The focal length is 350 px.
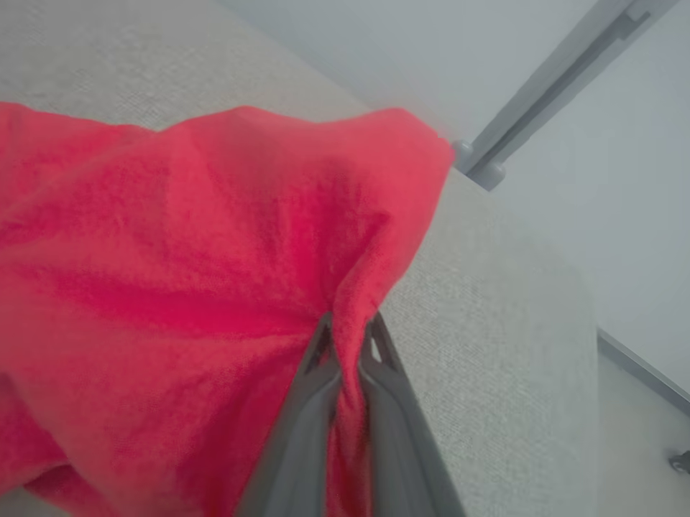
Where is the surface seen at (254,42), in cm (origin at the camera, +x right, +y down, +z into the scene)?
(-8.0, -19.0, 32.6)

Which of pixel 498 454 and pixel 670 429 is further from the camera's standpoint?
pixel 670 429

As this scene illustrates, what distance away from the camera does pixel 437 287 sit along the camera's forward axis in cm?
26.9

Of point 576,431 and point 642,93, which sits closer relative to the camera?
point 576,431

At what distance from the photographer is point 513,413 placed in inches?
9.73

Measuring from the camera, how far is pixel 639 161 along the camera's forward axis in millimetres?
539

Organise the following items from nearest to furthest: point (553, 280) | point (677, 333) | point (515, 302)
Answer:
point (515, 302) → point (553, 280) → point (677, 333)

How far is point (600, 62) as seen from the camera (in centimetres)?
47.7

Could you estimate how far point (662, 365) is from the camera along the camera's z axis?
0.818m

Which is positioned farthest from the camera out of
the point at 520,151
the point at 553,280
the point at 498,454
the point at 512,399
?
the point at 520,151

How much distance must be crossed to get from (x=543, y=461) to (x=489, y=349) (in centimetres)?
8.6

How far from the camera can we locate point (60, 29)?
239mm

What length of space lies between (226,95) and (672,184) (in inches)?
25.58

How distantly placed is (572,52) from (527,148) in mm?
147

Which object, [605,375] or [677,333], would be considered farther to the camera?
[605,375]

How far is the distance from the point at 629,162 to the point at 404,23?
15.79 inches

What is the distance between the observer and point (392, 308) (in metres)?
0.240

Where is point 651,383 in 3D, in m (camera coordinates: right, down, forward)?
(0.796, 0.324, 0.874)

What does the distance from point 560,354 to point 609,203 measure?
0.436m

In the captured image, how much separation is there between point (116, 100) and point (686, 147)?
0.688m

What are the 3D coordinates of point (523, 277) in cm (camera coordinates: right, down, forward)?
(16.4, 1.8, 32.6)

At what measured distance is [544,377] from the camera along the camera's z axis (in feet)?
0.911

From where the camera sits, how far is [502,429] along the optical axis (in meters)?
0.237
